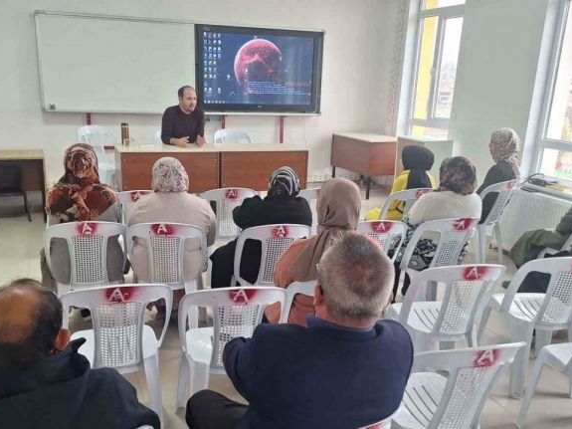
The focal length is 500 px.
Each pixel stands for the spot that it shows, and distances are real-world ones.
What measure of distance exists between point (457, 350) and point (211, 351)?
1.02 metres

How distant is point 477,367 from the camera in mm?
1444

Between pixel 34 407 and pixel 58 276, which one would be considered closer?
pixel 34 407

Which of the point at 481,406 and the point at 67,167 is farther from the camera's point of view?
the point at 67,167

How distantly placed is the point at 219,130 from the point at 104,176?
1.43 meters

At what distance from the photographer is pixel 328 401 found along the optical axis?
1.15 m

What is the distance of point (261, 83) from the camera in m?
6.52

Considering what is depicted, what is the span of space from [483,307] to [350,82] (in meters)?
5.24

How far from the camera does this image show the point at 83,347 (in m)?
2.05

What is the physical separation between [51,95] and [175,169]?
12.2ft

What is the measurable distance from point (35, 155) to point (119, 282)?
9.69 feet

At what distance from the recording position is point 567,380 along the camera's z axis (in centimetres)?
261

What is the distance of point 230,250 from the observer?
2929 mm

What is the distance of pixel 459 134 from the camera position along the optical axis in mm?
5674

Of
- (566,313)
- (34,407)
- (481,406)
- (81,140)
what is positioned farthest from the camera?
(81,140)

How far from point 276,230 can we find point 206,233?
48 centimetres

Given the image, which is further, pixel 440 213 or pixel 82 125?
pixel 82 125

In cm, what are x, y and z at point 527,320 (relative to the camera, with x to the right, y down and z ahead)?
(114, 50, 238)

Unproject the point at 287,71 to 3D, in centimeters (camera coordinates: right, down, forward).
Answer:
(3, -187, 659)

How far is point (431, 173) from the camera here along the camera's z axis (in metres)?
5.74

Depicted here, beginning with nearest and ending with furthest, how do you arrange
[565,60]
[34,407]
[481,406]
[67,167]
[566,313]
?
[34,407] < [481,406] < [566,313] < [67,167] < [565,60]

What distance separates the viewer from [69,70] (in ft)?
18.6

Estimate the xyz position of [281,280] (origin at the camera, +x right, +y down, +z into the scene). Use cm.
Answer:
(-2, 28, 215)
